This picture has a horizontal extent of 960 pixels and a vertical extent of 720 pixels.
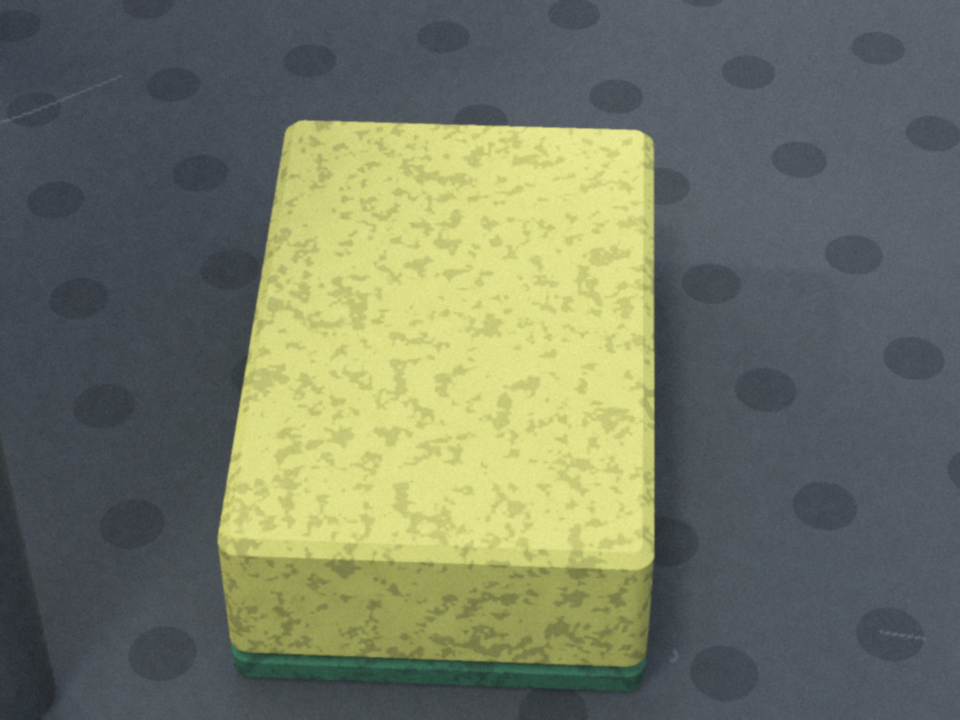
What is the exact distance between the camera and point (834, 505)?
44.0cm

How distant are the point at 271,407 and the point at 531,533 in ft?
0.173

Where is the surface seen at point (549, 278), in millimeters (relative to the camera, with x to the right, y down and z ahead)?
(13, -15, 431)

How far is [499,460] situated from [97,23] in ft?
0.636

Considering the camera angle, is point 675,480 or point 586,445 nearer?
point 586,445

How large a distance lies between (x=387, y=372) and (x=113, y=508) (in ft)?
0.207

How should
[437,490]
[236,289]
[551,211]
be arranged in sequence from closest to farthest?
[437,490] < [551,211] < [236,289]

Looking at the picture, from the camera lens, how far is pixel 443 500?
0.393 m

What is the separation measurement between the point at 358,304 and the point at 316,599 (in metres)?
0.059

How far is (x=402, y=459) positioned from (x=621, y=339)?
0.156 feet

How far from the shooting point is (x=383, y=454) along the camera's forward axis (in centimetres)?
40.1

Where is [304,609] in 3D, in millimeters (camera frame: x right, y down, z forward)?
(-29, 42, 397)

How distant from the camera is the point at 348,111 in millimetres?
520

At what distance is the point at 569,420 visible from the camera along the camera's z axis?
0.406 metres

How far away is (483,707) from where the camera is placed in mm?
408

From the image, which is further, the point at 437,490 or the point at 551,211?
the point at 551,211

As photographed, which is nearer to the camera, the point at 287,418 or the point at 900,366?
the point at 287,418

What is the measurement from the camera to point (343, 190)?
448 millimetres

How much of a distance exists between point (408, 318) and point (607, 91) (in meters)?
0.121

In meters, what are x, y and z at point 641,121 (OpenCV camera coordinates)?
(0.035, -0.052, 0.517)

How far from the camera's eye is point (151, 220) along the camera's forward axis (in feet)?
1.626

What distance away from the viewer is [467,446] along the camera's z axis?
0.402 meters

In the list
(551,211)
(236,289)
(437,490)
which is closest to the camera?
(437,490)
